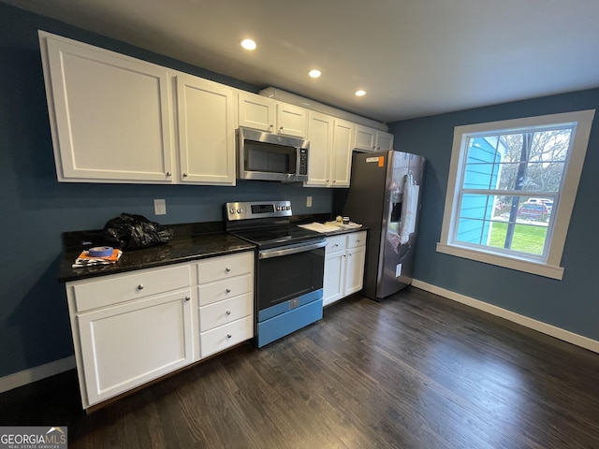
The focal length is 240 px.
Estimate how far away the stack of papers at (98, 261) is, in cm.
141.9
